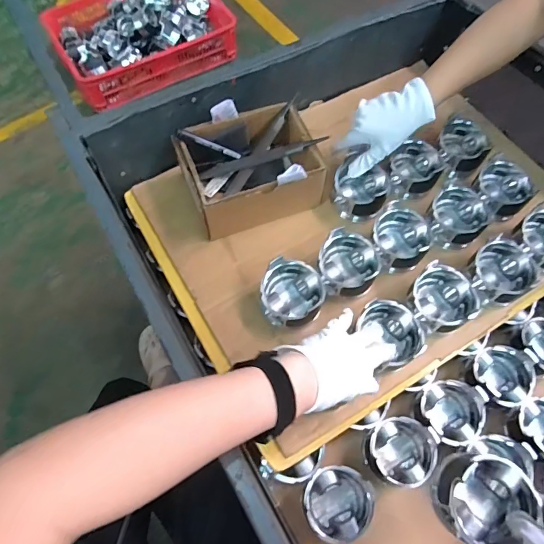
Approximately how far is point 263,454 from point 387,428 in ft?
0.592

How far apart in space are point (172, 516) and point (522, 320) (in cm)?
58.8

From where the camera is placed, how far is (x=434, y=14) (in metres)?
0.767

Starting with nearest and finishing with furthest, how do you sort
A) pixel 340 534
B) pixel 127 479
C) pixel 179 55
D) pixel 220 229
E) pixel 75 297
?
pixel 127 479, pixel 340 534, pixel 220 229, pixel 75 297, pixel 179 55

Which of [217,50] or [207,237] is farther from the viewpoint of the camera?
[217,50]

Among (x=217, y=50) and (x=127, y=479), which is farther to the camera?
(x=217, y=50)

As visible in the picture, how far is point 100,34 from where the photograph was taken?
1.518 metres

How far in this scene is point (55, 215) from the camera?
4.169 feet

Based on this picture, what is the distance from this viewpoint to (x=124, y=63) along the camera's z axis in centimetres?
149.3

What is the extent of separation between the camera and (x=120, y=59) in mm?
1495

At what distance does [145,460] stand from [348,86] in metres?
0.765

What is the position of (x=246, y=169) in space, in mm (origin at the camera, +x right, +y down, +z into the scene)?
(-40, -162, 651)

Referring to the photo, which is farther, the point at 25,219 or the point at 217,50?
the point at 217,50

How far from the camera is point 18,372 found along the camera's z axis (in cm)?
112.2

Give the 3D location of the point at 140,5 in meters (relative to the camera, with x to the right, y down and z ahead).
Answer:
(-0.490, -0.997, 1.534)

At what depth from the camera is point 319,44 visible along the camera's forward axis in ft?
2.224

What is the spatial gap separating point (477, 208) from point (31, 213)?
1.250m

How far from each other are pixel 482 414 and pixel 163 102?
63.9 cm

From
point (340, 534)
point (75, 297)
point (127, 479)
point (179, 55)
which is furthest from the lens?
point (179, 55)

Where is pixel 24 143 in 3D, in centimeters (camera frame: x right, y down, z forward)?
(-84.7, -43.9, 140.2)

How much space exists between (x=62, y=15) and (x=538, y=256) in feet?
6.106

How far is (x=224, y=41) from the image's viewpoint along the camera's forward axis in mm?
1531

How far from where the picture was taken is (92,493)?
8.61 inches
